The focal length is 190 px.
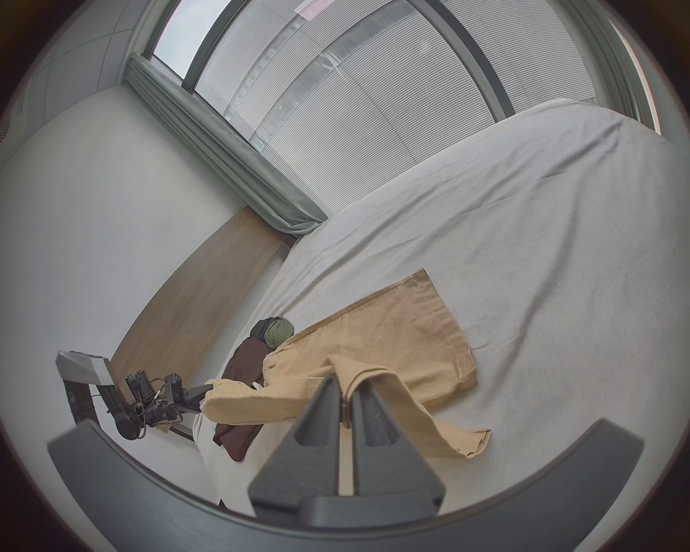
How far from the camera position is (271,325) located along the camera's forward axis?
23.00 inches

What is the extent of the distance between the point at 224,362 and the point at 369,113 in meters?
1.598

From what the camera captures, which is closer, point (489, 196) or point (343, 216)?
point (489, 196)

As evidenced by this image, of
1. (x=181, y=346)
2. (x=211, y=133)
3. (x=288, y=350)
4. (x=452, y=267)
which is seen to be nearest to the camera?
(x=452, y=267)

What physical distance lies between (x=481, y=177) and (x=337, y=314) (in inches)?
21.43

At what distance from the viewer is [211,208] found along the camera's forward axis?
1.063 metres

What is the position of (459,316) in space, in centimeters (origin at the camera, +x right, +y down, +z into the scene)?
(17.0, 5.9, 24.5)

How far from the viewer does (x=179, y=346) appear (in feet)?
2.256

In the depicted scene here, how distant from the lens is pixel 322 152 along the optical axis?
1066 mm

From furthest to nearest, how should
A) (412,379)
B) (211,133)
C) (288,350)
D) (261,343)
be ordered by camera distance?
(211,133)
(261,343)
(288,350)
(412,379)

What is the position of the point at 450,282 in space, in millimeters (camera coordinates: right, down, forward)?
(183, 11, 294)

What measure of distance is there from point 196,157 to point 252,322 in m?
1.332

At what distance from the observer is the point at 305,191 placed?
129.2 centimetres

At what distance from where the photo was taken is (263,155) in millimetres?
1140

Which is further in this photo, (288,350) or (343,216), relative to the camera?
(343,216)

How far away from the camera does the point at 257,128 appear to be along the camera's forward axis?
3.306 feet

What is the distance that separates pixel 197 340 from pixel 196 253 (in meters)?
0.484

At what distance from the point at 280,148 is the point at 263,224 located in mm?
556

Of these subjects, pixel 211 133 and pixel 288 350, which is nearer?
pixel 288 350

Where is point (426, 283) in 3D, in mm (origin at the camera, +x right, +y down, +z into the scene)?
(150, 13, 325)

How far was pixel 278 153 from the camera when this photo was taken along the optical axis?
3.666 ft

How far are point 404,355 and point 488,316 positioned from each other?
131 millimetres

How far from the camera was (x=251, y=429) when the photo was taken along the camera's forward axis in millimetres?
350
